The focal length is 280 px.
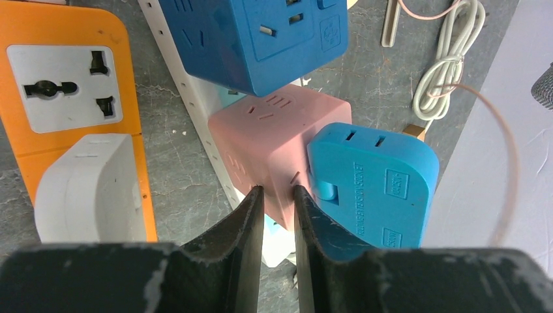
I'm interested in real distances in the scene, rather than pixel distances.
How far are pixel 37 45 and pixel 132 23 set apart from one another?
54 mm

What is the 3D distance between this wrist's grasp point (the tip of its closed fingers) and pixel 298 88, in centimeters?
6.2

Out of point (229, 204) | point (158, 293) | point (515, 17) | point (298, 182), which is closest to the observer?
point (158, 293)

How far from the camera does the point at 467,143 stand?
0.698m

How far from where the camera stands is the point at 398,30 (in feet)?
1.066

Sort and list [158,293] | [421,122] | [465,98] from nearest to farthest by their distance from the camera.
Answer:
[158,293]
[421,122]
[465,98]

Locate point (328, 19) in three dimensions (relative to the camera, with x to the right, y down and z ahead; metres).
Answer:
(0.020, -0.058, 0.118)

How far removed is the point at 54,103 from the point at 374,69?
29.6 cm

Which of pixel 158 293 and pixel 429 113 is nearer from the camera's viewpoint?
pixel 158 293

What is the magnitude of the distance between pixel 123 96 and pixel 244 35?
0.072 m

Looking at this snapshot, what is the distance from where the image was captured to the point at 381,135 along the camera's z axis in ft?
0.378

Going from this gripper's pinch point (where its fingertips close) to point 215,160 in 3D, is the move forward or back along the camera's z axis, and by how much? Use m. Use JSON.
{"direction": "forward", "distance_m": 0.049}

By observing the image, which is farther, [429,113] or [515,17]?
[515,17]

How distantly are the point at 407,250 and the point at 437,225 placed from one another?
2.695ft

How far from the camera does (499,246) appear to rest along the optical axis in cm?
65.0

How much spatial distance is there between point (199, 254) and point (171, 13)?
0.105 meters

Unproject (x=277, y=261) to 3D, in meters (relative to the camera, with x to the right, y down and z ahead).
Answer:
(-0.003, 0.100, 0.271)

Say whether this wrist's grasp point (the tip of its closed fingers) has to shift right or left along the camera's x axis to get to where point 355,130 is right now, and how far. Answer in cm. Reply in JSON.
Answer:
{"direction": "right", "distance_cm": 3.4}

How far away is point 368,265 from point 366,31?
0.967 feet

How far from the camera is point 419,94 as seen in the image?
0.410 metres

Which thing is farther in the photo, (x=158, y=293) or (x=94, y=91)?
(x=94, y=91)

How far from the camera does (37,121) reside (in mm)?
112

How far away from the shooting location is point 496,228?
65.5 centimetres

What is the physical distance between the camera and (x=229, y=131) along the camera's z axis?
148 millimetres

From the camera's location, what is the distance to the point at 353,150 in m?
0.115

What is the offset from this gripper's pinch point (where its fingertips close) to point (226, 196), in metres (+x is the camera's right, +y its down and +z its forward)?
(-0.044, 0.014, 0.086)

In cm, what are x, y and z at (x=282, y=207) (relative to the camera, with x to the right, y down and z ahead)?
(0.1, 2.5, 14.4)
